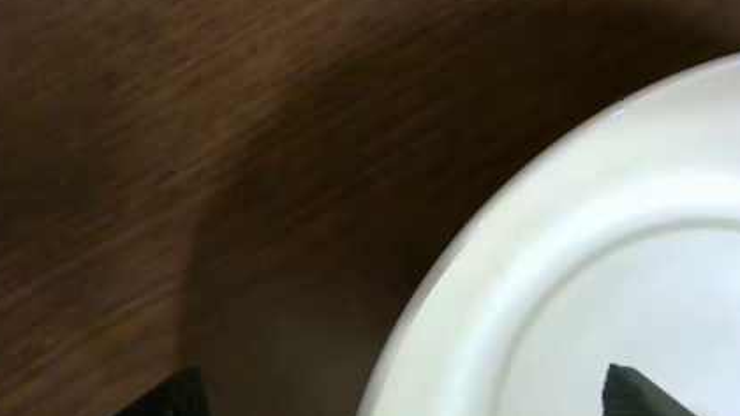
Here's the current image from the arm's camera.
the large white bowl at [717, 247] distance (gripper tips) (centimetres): 11.1
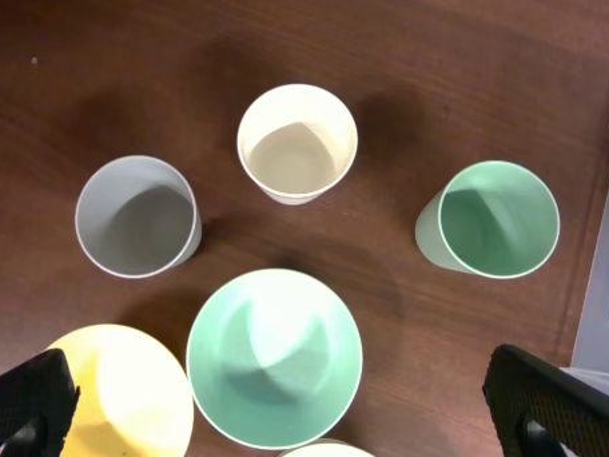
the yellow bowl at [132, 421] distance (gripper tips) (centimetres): 29.0
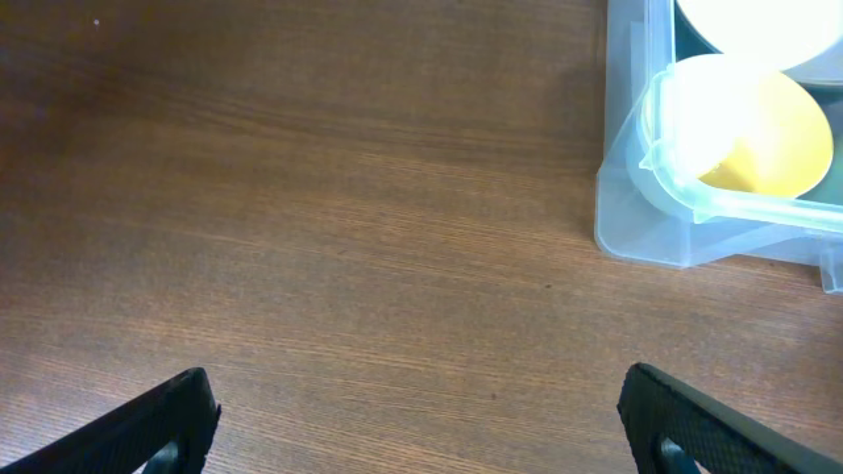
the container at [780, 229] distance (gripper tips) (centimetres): 23.3
